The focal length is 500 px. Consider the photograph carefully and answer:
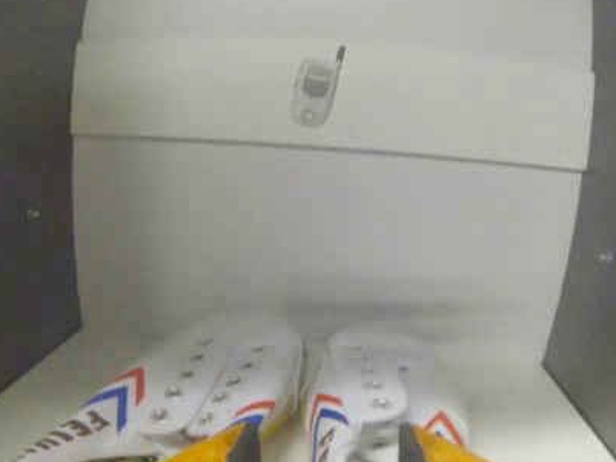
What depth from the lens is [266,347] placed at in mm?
268

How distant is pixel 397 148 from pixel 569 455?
0.734 ft

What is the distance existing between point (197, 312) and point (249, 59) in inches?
7.55

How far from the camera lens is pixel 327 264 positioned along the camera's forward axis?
31.4cm

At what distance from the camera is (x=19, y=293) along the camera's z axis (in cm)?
26.6

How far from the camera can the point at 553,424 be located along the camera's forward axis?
24.2cm

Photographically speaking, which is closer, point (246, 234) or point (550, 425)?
point (550, 425)

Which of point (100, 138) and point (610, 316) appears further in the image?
point (100, 138)

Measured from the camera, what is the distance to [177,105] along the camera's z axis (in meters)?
0.299

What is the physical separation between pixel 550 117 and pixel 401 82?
0.097m

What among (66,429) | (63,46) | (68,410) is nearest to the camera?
(66,429)

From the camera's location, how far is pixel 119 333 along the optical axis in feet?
1.104

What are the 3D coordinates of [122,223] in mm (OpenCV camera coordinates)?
(-124, -6, 321)

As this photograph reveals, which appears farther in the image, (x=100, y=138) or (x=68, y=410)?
(x=100, y=138)

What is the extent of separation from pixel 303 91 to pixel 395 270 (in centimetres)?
13.9

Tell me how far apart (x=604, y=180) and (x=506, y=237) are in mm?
75

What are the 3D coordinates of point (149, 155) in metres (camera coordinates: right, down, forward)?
(-0.102, -0.055, 0.308)

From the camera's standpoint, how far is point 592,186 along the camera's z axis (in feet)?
0.899

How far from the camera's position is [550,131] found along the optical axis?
0.281 m

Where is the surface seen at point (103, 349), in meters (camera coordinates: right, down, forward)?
(-0.138, 0.090, 0.310)

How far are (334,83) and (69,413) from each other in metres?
0.259

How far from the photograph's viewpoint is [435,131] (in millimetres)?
289

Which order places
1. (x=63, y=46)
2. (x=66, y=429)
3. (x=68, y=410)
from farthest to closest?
(x=63, y=46) > (x=68, y=410) > (x=66, y=429)
